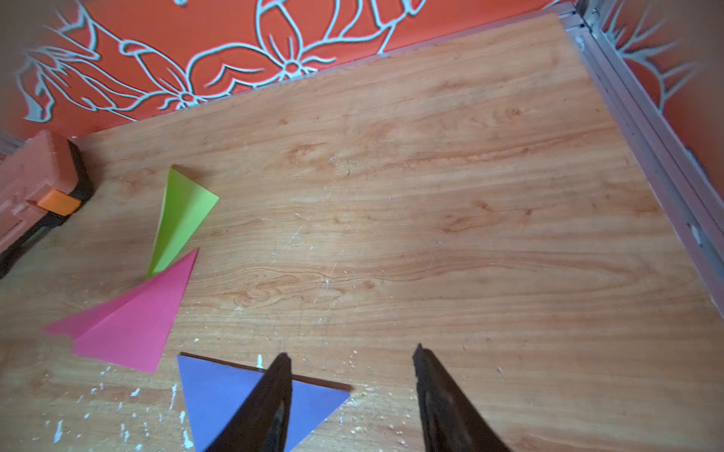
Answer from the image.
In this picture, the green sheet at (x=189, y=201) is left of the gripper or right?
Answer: left
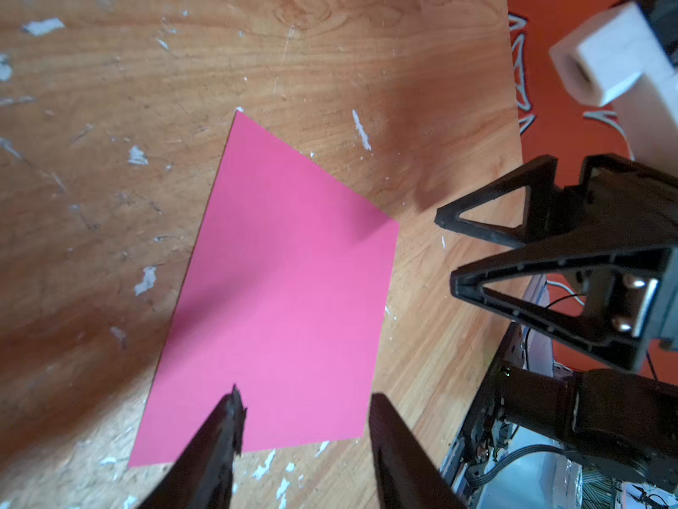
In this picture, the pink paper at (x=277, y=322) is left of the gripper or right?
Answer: left
